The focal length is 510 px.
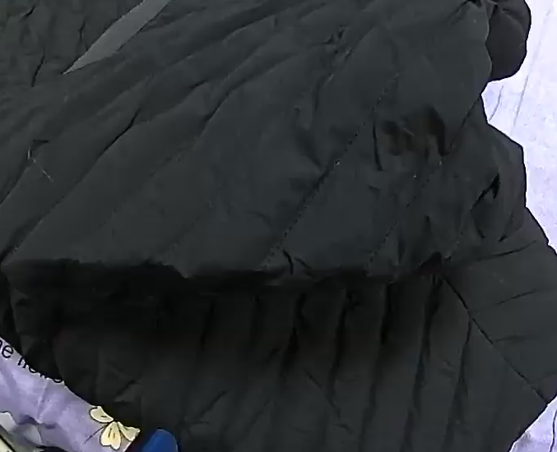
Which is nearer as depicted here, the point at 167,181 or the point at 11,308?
the point at 167,181

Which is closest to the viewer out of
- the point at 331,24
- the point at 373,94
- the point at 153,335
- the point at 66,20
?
the point at 373,94

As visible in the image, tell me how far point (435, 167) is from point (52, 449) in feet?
1.064

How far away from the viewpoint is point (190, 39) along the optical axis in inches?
6.88

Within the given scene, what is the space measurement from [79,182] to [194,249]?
0.155ft

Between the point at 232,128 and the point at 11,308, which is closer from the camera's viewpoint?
the point at 232,128

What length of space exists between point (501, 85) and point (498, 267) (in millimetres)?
171

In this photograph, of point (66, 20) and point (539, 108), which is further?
point (539, 108)

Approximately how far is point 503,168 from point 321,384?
140mm

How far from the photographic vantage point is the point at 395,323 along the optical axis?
0.230 metres

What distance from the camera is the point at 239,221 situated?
0.135m

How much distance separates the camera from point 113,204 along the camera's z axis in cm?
14.6

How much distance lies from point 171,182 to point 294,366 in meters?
0.121

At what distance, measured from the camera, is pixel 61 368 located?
21.1 centimetres

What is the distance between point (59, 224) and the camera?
0.149m

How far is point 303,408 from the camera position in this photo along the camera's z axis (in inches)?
9.00

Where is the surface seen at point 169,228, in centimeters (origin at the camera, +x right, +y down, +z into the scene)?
(-3.0, 0.0, 13.9)

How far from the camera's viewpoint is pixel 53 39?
263 millimetres

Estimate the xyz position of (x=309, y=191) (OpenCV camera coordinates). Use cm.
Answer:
(0.8, -0.9, 13.2)

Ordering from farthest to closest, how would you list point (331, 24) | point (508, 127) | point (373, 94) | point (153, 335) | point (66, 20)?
point (508, 127) > point (66, 20) > point (153, 335) > point (331, 24) > point (373, 94)

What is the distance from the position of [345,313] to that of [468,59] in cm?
14.1

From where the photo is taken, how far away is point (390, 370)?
22.9 centimetres

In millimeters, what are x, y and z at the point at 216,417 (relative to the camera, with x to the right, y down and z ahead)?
(-32, 89, 226)
